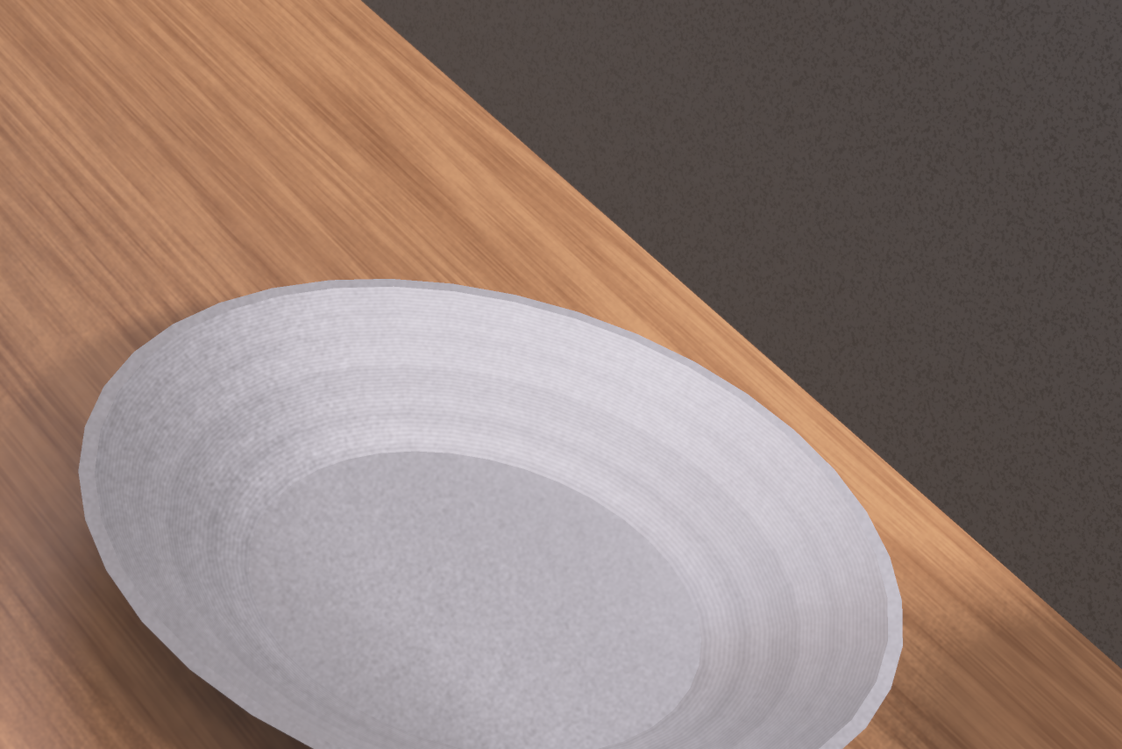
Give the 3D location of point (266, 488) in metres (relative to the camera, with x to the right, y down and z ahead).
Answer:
(-0.059, 0.023, 0.517)

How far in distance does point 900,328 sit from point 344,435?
448mm

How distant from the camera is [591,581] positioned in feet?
1.708

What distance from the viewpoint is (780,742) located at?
471mm

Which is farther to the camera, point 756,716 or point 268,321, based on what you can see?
point 268,321

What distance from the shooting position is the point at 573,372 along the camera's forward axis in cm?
55.9

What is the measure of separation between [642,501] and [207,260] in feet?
0.399

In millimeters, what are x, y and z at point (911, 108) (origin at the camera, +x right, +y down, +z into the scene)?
(126, -96, 927)

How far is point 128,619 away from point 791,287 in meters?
0.542

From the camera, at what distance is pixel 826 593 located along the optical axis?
1.689 feet

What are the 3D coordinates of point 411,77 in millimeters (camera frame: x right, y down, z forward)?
(-40, -80, 689)

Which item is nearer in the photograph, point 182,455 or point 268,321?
point 182,455

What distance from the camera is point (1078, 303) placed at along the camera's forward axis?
883 millimetres

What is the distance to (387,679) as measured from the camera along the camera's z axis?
48.1cm

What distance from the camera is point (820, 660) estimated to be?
19.58 inches

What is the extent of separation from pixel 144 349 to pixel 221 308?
0.080ft

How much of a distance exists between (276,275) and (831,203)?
412 mm

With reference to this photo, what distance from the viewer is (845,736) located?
0.469m

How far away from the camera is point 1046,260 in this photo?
0.891m

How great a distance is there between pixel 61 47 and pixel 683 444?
21.0 centimetres

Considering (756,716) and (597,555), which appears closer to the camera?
(756,716)
